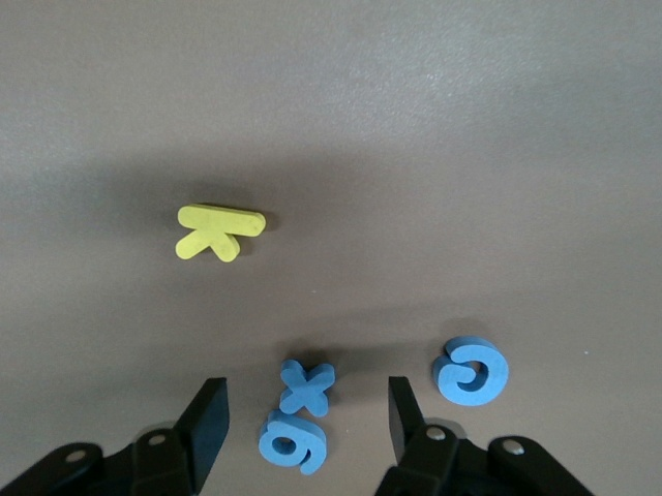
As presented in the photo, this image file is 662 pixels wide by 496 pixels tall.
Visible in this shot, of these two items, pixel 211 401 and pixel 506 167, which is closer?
pixel 211 401

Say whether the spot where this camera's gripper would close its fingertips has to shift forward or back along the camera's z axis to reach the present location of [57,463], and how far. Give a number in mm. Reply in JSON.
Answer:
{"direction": "back", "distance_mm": 63}

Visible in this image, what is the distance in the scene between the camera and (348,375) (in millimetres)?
186

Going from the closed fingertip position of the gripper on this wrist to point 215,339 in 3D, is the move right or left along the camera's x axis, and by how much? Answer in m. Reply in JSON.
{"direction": "left", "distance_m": 0.042}

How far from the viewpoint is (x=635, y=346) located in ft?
0.603

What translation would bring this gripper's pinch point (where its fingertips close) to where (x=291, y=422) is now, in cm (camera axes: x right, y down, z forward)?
(-0.9, 2.1, 2.2)

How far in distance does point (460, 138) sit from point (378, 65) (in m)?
0.043

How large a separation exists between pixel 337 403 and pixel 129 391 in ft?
0.320

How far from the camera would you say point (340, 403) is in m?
0.190

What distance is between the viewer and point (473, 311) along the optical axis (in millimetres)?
178

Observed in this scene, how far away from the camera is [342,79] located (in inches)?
5.93

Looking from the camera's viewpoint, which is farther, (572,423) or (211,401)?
(572,423)

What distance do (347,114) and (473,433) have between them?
0.532ft

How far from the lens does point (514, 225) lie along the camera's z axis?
167 mm

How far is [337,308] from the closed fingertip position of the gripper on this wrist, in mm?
38

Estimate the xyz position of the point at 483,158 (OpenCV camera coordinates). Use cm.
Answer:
(6.0, -3.6, 15.9)

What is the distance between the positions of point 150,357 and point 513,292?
0.543 feet

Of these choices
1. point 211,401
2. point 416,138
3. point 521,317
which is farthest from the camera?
point 521,317

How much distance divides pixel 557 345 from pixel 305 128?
5.85 inches

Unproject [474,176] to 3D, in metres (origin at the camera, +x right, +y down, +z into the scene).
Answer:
(0.057, -0.030, 0.161)

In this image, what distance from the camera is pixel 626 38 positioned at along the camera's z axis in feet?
0.486

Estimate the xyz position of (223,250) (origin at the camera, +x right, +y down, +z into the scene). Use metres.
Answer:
(-0.044, 0.000, 0.161)

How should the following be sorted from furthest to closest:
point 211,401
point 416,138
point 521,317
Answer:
point 521,317, point 416,138, point 211,401

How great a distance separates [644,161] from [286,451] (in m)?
0.202

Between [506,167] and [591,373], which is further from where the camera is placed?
[591,373]

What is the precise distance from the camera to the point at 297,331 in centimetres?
17.9

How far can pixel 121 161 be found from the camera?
15.8cm
